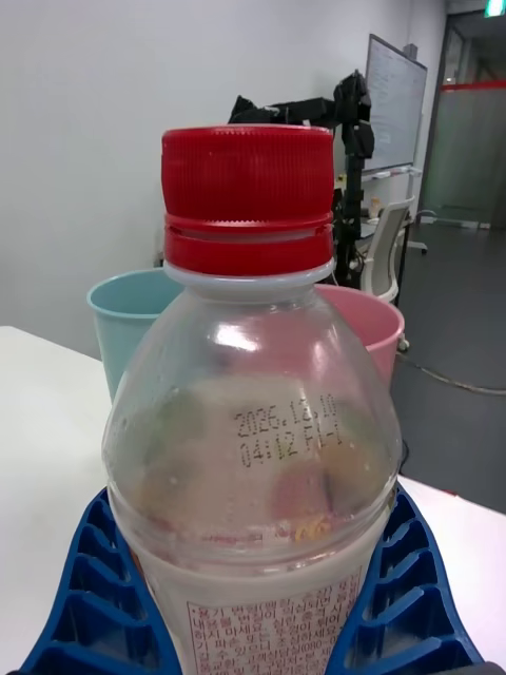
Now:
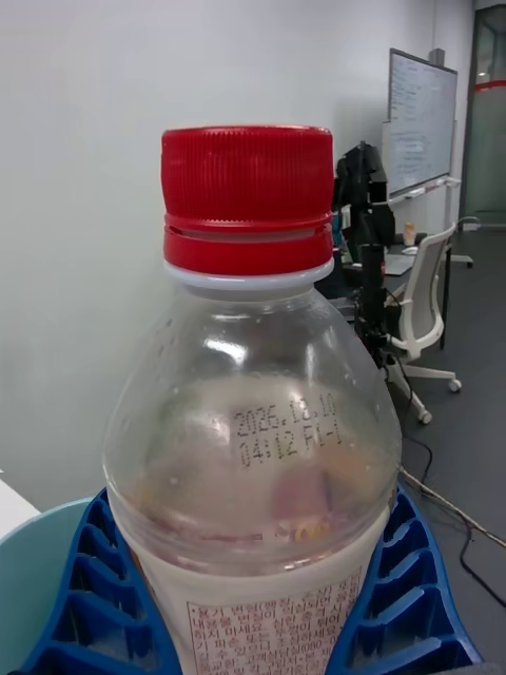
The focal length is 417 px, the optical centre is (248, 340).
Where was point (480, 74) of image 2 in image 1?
[447, 76]
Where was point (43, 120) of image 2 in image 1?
[54, 46]
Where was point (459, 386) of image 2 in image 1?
[407, 346]
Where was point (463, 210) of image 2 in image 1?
[422, 202]
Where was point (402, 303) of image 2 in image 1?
[364, 261]
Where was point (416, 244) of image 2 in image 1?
[379, 215]
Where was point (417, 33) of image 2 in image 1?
[395, 25]
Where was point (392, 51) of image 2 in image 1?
[372, 36]
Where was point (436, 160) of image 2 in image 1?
[402, 148]
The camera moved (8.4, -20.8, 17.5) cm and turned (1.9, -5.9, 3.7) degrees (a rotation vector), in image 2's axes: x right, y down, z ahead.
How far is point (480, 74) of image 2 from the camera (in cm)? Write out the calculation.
Match in image 1: (447, 76)
Lens distortion: too large to triangulate
Estimated depth ≈ 536.5 cm
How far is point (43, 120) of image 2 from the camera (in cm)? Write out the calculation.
Match in image 1: (54, 46)
Lens distortion: too large to triangulate
Estimated depth ≈ 130.7 cm
